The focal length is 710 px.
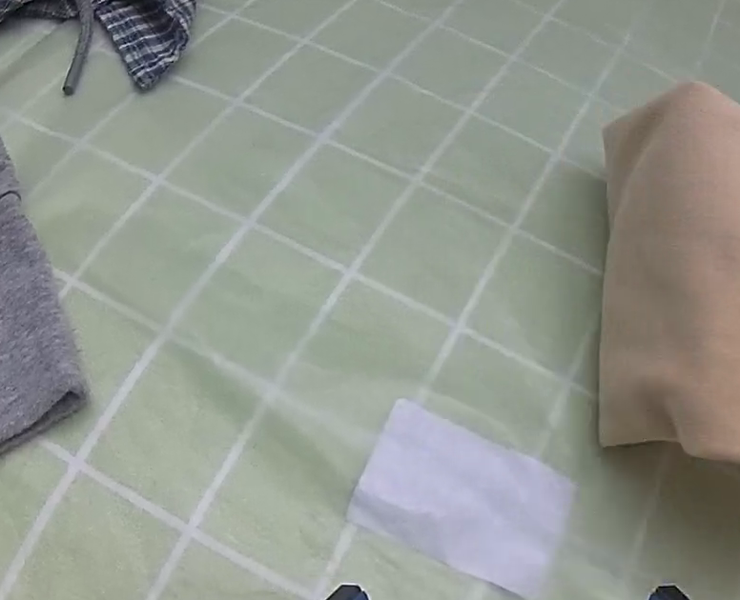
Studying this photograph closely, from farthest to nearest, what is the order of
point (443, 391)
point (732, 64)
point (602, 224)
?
point (732, 64), point (602, 224), point (443, 391)

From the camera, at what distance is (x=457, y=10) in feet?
1.034

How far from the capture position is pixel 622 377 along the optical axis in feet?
0.620

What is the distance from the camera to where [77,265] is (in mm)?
217

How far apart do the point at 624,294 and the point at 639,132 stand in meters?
0.063

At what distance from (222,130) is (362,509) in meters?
0.148

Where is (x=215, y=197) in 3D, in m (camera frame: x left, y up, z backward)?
(0.053, 0.036, -0.237)

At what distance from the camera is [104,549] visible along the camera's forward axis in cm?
17.1

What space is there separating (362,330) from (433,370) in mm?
24

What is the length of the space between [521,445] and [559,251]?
0.249 feet

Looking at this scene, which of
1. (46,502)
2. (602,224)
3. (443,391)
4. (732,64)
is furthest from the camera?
(732,64)

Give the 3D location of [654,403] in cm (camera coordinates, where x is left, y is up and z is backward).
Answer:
(-7.5, -2.6, -17.6)

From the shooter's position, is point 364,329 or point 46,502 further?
point 364,329

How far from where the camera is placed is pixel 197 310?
0.212m

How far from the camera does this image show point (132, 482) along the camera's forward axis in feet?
0.598

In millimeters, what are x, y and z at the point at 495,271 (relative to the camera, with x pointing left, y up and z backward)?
(-41, 10, -233)

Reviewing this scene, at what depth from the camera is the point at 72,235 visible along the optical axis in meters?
0.223

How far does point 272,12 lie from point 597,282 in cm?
18.4

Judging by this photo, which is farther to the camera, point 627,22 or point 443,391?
point 627,22

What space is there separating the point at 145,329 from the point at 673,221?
0.156 m

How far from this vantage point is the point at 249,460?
0.189 meters

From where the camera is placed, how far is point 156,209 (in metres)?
0.232

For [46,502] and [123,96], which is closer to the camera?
[46,502]
